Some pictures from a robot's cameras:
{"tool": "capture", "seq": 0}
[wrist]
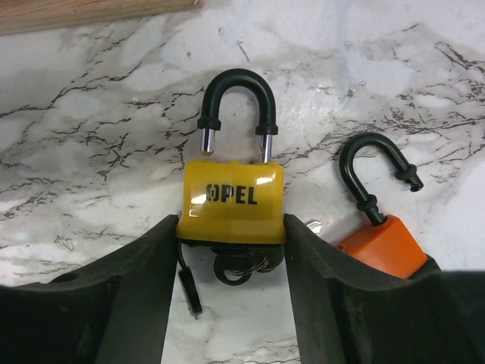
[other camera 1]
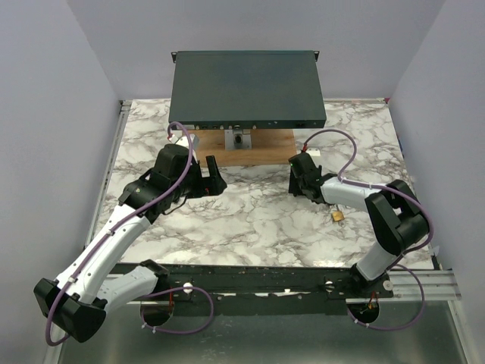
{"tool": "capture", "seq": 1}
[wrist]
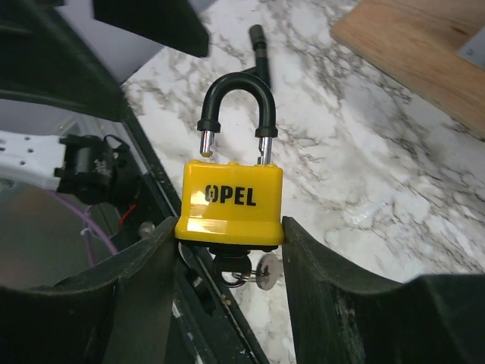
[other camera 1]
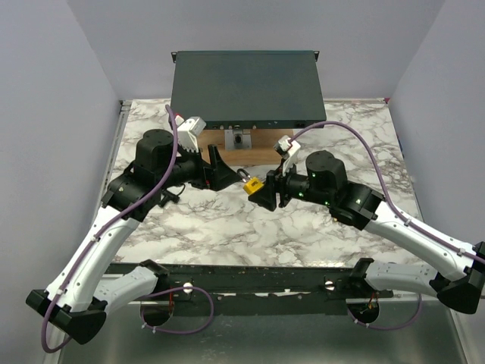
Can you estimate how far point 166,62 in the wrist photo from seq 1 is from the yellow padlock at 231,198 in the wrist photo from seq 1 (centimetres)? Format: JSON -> {"estimate_cm": 56.8}
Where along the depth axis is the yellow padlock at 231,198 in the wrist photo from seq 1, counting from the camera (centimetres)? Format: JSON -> {"estimate_cm": 12.6}
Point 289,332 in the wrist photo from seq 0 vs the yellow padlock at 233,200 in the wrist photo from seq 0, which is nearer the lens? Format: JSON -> {"estimate": "yellow padlock at 233,200 in the wrist photo from seq 0"}
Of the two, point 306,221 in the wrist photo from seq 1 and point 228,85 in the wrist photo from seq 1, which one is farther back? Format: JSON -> {"estimate": "point 306,221 in the wrist photo from seq 1"}
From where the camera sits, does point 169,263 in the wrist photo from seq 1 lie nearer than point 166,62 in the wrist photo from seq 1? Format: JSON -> {"estimate": true}
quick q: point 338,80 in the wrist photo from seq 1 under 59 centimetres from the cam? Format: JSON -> {"estimate": true}
